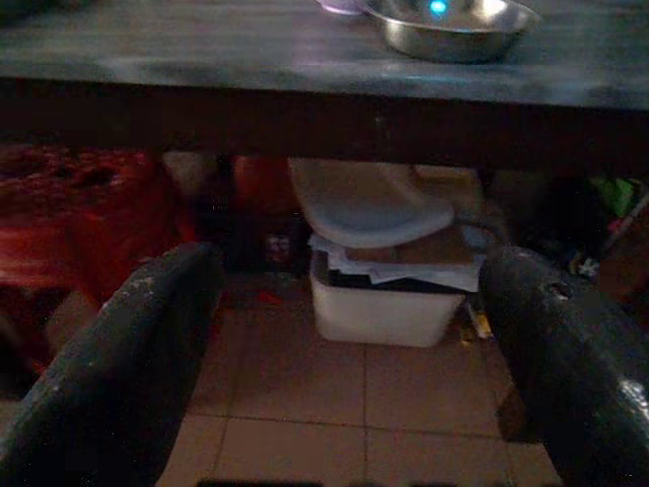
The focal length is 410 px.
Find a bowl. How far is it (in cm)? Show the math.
Pixel: (462, 40)
Edges: (381, 31), (524, 31)
Span in pixels = 524 - 381 = 143 px
True span: about 10.7 cm
Distance = focal length * true span / span in pixels = 410 * 10.7 / 143 = 30.7 cm
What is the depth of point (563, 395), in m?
0.068
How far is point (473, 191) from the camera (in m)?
0.889
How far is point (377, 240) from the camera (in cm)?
78.3
